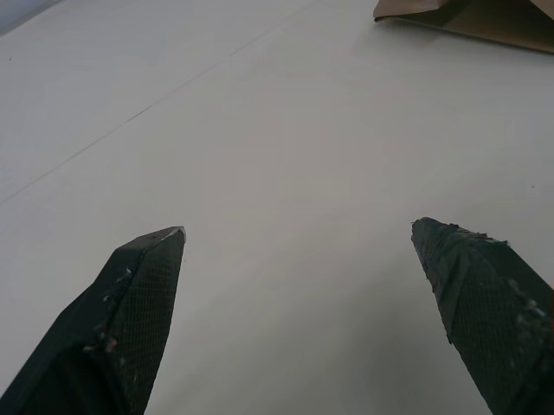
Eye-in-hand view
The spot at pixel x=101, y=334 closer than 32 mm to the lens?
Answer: No
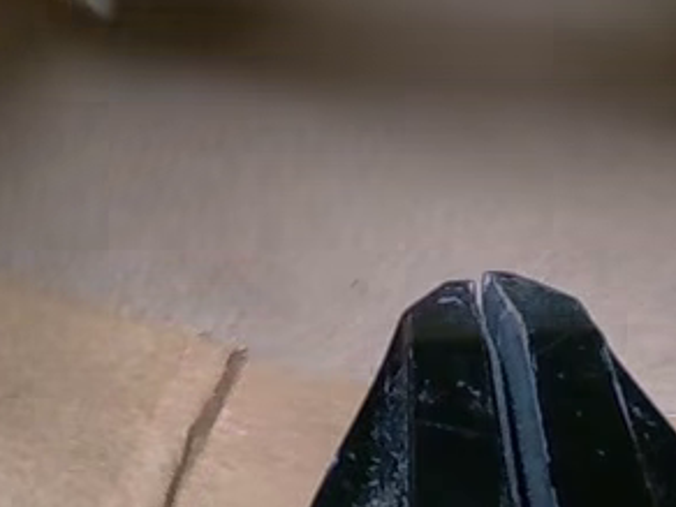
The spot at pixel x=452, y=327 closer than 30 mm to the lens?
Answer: No
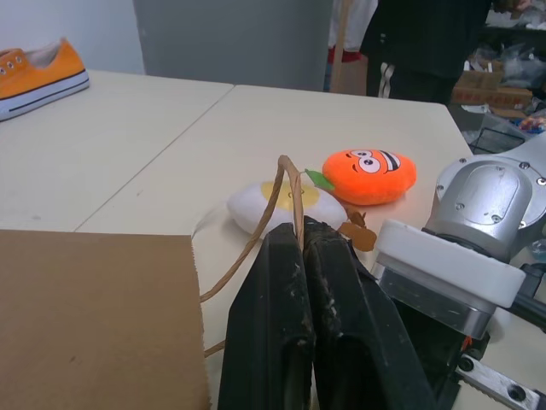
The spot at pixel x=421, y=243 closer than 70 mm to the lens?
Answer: No
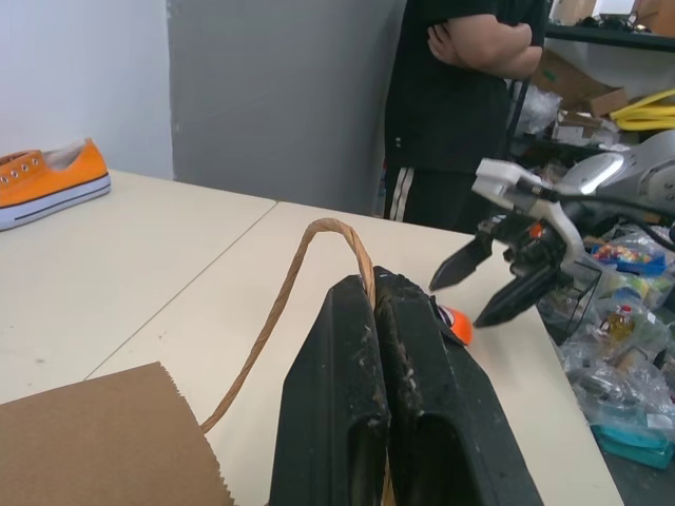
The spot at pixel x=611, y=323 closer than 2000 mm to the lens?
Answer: Yes
